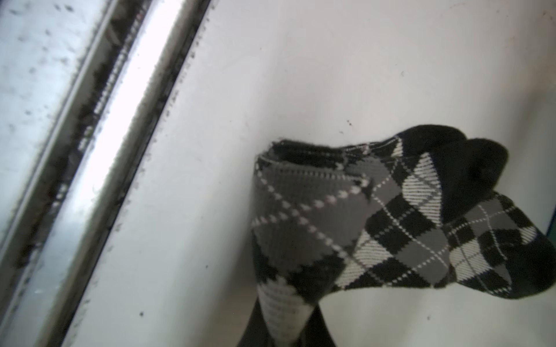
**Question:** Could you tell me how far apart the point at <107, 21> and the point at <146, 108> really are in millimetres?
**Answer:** About 27 mm

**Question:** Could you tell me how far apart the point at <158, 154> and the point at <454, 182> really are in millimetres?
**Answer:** About 153 mm

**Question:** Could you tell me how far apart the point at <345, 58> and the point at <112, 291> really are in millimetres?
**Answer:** About 139 mm

